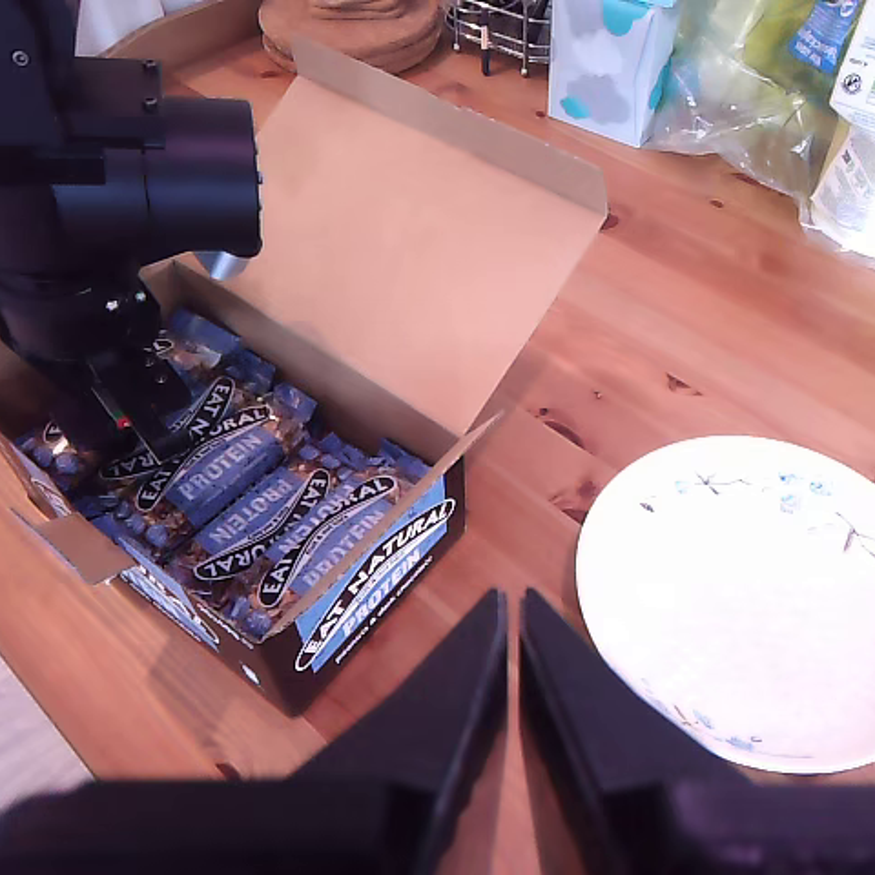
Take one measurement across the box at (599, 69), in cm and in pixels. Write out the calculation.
Physical span ~ 10.4 cm
Edges: (551, 65), (665, 76)
Span in pixels = sqrt((665 - 551)**2 + (76 - 65)**2) = 115 px
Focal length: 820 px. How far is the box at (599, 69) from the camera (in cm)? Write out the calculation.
Depth = focal length * physical span / span in pixels = 820 * 10.4 / 115 = 74.2 cm
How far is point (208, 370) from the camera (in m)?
0.51
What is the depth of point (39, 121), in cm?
27.8
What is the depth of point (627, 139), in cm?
75.1
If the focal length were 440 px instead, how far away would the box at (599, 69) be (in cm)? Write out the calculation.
Depth = focal length * physical span / span in pixels = 440 * 10.4 / 115 = 39.8 cm
